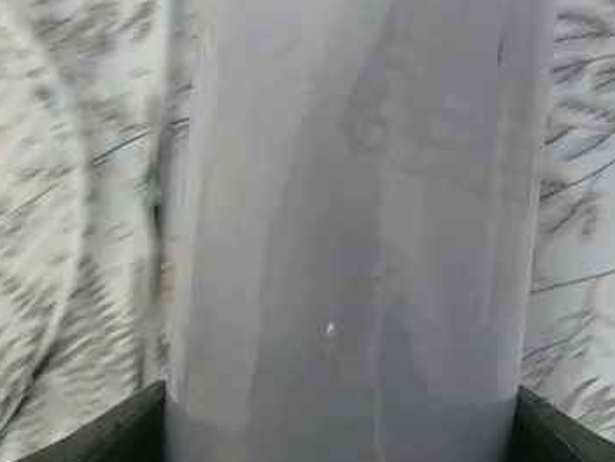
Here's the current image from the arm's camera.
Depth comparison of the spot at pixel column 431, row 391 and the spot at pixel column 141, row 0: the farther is the spot at pixel column 141, row 0.
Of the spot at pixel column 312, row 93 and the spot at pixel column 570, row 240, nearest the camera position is the spot at pixel column 312, row 93.
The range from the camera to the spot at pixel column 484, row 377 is 10.6cm.
